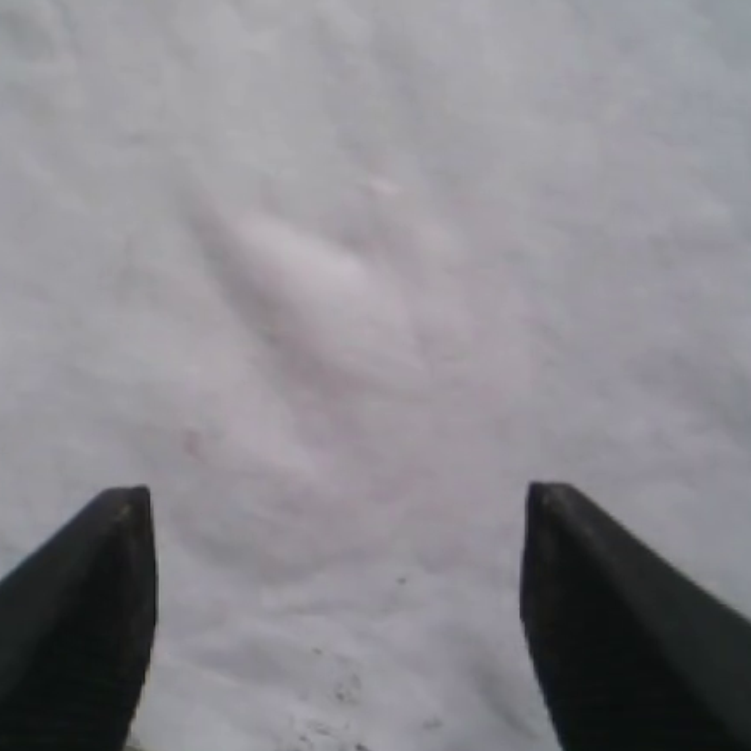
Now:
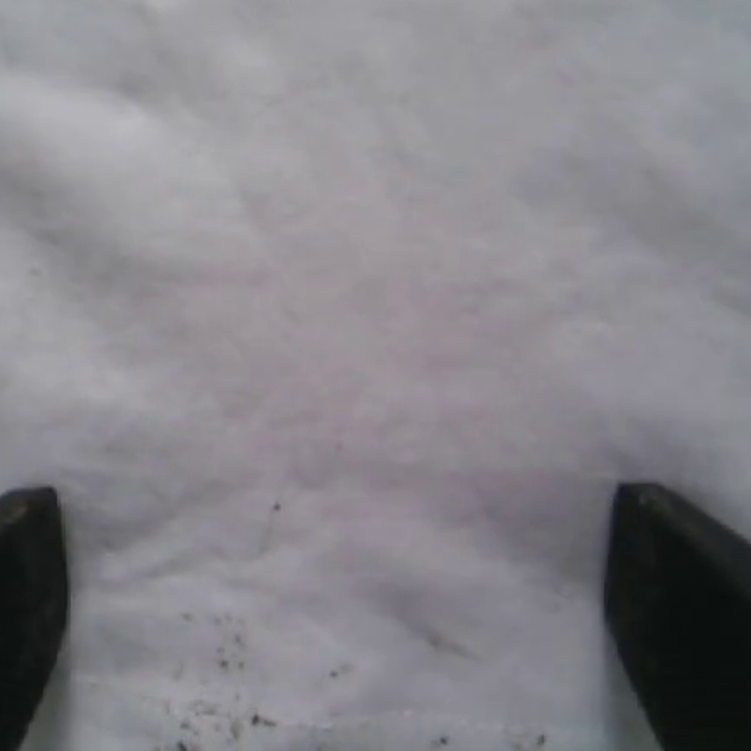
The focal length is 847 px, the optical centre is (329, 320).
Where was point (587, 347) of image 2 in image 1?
[667, 503]
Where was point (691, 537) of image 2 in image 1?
on the gripper
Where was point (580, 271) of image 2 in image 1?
[670, 442]
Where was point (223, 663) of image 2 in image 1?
[340, 696]
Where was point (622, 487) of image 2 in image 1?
on the gripper
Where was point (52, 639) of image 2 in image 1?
on the gripper
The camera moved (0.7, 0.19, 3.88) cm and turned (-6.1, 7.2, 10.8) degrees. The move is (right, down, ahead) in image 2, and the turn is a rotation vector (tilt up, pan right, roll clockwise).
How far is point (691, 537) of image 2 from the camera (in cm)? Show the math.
Match in image 1: it moves with the camera, so can't triangulate
Estimated depth ~ 9.8 cm
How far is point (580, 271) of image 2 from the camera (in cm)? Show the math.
Match in image 1: (670, 442)
Lens distortion: small
Without the rotation = (670, 442) rotated by (6.1, -7.2, -10.8) degrees = (558, 295)
Parallax in y = 295 - 271 = 24 px
Pixels from centre = 295 - 320 = -25 px
Depth = (focal length * move down - pixels from centre * move ahead) / parallax = (847 * 0.19 - (-25) * 3.88) / 24 = (160.93 - (-97)) / 24 = 257.93 / 24 = 10.7 cm
